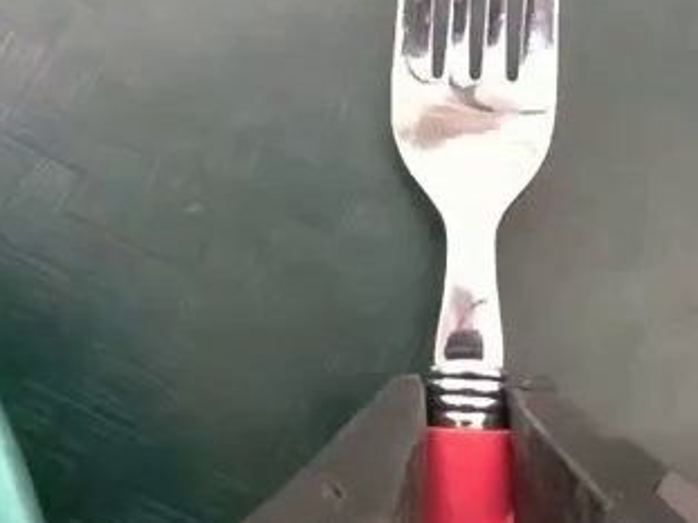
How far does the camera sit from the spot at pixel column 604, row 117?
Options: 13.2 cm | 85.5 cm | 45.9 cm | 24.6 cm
13.2 cm

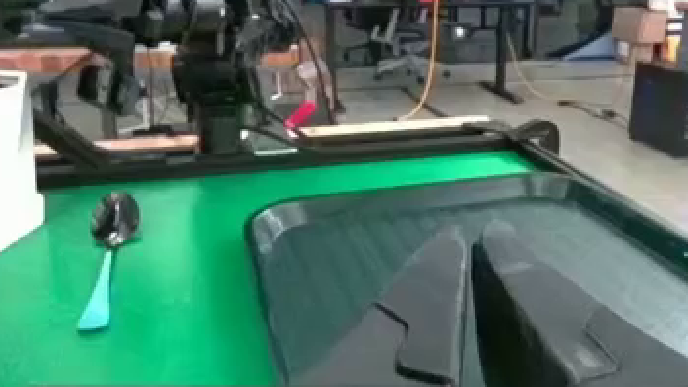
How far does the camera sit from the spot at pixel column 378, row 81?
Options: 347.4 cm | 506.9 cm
506.9 cm

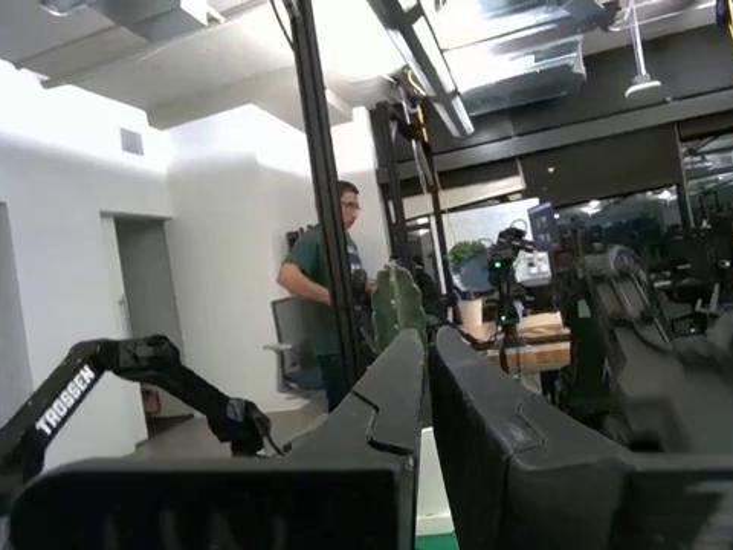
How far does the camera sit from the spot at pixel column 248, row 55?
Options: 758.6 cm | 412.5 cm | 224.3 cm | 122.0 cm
412.5 cm

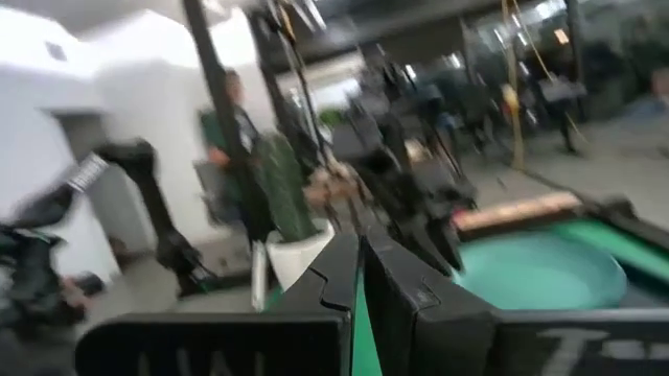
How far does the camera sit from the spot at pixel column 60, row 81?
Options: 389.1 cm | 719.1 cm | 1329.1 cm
389.1 cm

